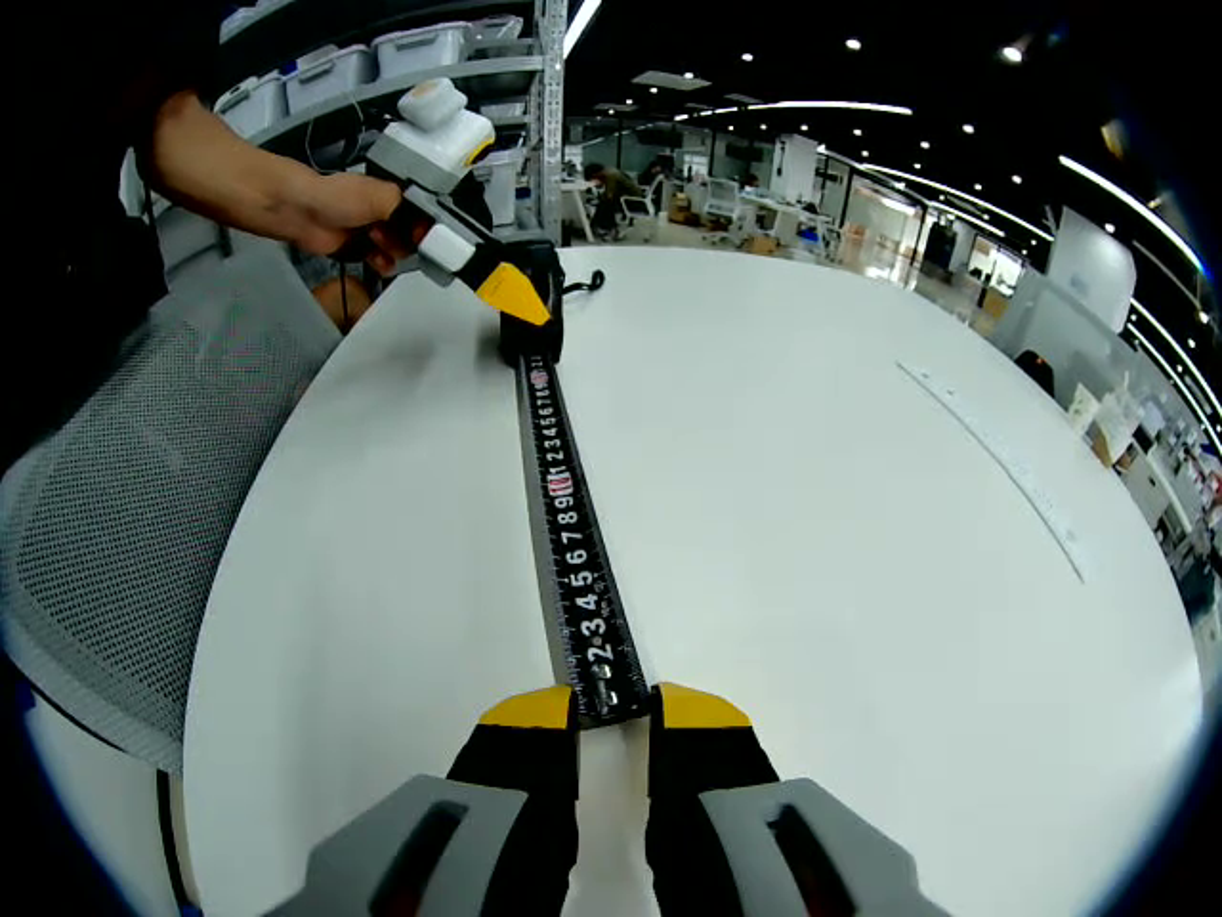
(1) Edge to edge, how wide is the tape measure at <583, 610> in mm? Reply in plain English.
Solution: Somewhere near 26mm.
